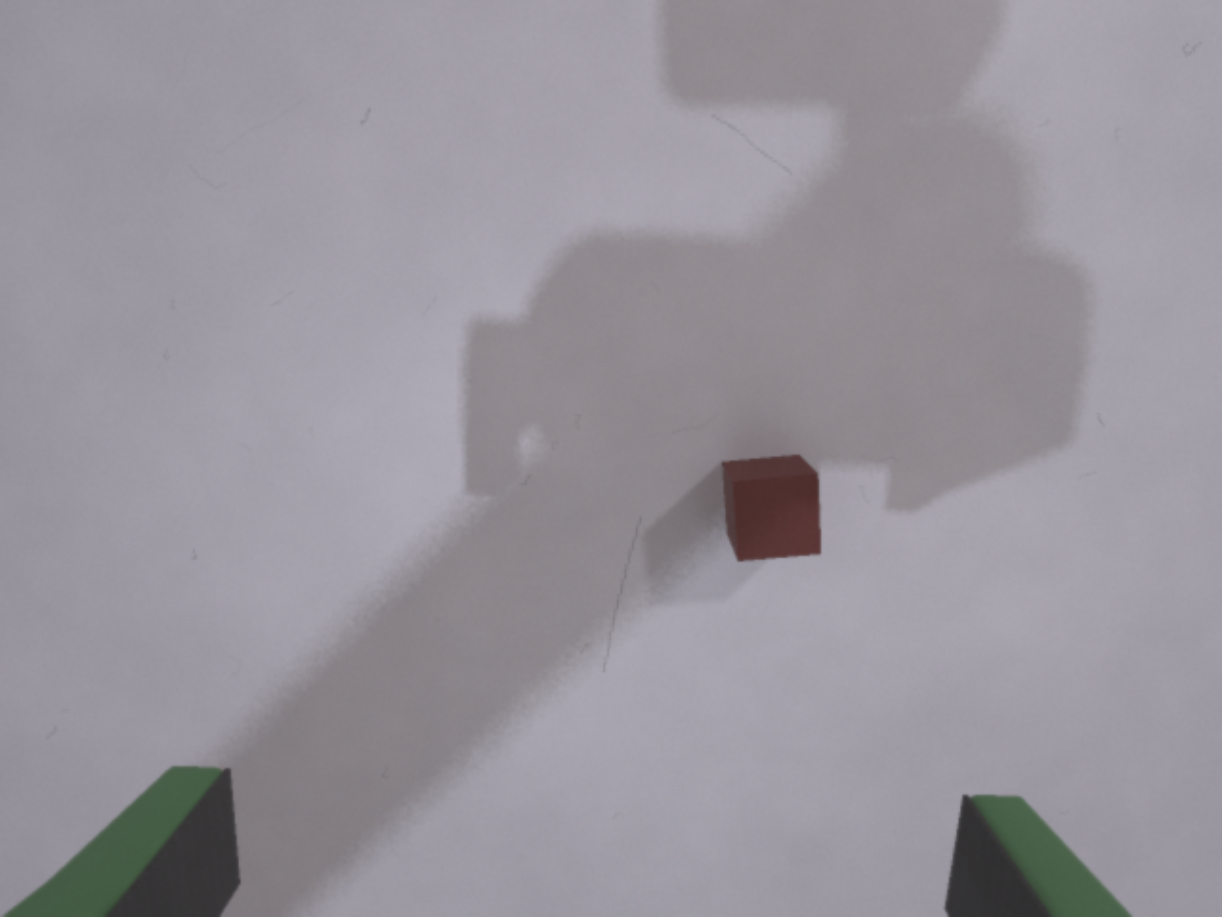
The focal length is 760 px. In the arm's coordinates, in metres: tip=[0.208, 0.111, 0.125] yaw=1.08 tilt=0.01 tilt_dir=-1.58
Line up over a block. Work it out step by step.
Block: at (772, 507)
Where the gripper would land: (609, 557)
Error right in the picture ≈ 0.037 m
Error up in the picture ≈ 0.021 m
Picture right, in the arm's axes = (cos(yaw), sin(yaw)) = (cos(1.08), sin(1.08)) = (0.471, 0.882)
Picture up, in the arm's axes = (-sin(yaw), cos(yaw)) = (-0.882, 0.471)
Move = error right · picture right + error up · picture up = 0.037 · (0.471, 0.882) + 0.021 · (-0.882, 0.471) = (-0.001, 0.043) m
Goal = tip + move = (0.208, 0.111) + (-0.001, 0.043) = (0.207, 0.154) m
Distance to move = √((-0.001)² + 0.043²) = 0.043 m
Already lined up (within 0.02 m)? 0.043 ≥ 0.02, so no
